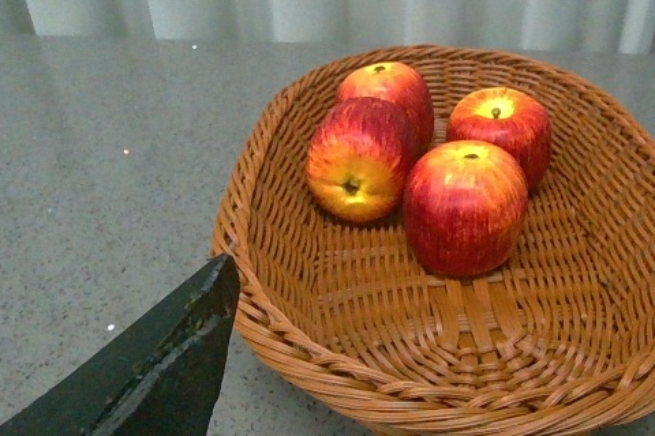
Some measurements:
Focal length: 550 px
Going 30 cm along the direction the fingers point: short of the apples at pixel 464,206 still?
No.
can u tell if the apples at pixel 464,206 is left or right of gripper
Right.
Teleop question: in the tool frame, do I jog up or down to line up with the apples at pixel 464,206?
Down.
